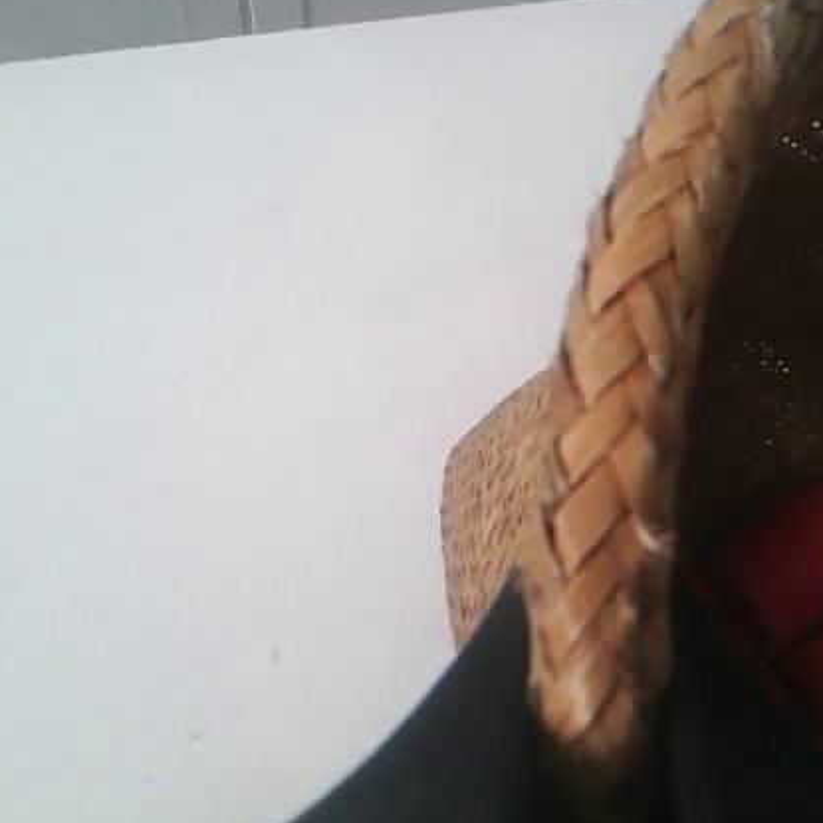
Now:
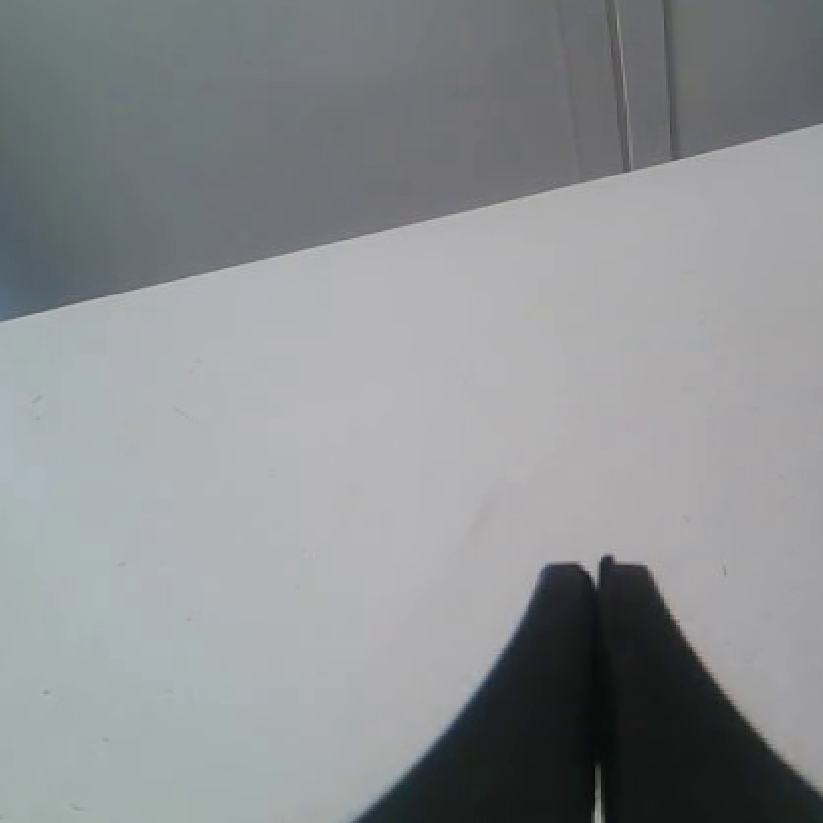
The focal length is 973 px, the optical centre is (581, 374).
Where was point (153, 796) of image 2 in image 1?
out of view
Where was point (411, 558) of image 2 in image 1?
out of view
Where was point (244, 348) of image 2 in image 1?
out of view
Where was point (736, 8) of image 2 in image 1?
out of view
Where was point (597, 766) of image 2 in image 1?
on the gripper
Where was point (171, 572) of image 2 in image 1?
out of view
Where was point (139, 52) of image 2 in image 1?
out of view
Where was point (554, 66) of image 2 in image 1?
out of view
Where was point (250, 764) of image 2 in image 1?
out of view
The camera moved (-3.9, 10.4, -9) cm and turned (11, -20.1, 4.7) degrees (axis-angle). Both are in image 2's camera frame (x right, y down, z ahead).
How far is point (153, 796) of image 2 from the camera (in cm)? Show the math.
Match in image 1: out of view, so can't triangulate
Estimated depth ≈ 41.5 cm
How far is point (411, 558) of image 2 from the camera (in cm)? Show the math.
Match in image 1: out of view, so can't triangulate
Estimated depth ≈ 49.4 cm
